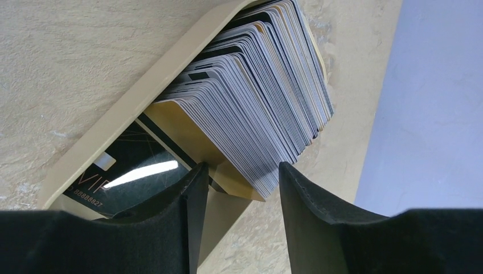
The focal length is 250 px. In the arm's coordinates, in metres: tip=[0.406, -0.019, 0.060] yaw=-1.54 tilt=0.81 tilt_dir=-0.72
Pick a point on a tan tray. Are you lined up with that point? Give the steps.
Tan tray: pixel (133, 104)
Where the gripper would land, going straight down: (243, 166)
Offset right in the image ≈ -0.055 m
Offset up in the image ≈ 0.042 m
Image right, in the arm's axes = (cos(yaw), sin(yaw)) = (cos(-1.54), sin(-1.54)) = (0.031, -1.000)
Image up, in the arm's axes = (-sin(yaw), cos(yaw)) = (1.000, 0.031)
Move = offset right × image right + offset up × image up = -0.055 × (0.031, -1.000) + 0.042 × (1.000, 0.031) = (0.040, 0.056) m
Goal = tip + move = (0.406, -0.019) + (0.040, 0.056) = (0.446, 0.037) m
Distance to move = √(0.040² + 0.056²) = 0.069 m
Lined up (within 0.02 m)? 0.069 ≥ 0.02, so no
